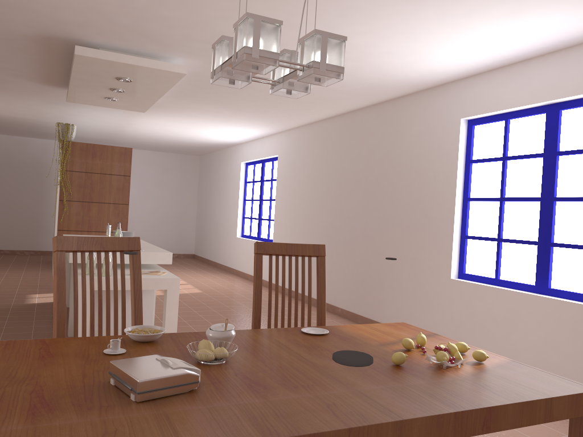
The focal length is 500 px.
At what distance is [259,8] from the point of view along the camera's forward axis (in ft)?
10.6

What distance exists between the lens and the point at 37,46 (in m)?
4.32

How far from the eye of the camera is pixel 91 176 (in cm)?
689

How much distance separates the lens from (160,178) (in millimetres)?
11946

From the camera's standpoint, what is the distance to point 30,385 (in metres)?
1.22

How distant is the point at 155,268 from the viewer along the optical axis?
176 inches

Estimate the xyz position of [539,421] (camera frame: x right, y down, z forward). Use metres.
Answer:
(0.66, 0.54, 1.34)

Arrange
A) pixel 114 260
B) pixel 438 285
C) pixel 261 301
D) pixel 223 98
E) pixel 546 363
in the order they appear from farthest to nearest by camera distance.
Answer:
pixel 223 98
pixel 438 285
pixel 546 363
pixel 261 301
pixel 114 260

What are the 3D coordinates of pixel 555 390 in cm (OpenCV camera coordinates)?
(74, 49, 142)

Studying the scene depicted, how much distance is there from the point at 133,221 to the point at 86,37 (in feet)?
26.6

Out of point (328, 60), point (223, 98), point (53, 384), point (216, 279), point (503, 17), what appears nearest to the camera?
point (53, 384)

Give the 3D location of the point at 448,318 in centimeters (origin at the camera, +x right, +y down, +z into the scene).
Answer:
(140, 90, 451)

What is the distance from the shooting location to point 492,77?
4.20 metres

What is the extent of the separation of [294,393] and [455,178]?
365 cm

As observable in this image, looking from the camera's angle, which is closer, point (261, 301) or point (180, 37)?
point (261, 301)

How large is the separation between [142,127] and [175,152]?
337 centimetres

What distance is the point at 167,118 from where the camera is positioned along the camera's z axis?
7.37m

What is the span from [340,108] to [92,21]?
123 inches

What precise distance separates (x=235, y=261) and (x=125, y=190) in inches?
121

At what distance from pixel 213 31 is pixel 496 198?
2629 millimetres

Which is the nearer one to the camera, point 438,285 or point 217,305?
point 438,285

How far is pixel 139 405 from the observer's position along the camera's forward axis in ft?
3.71
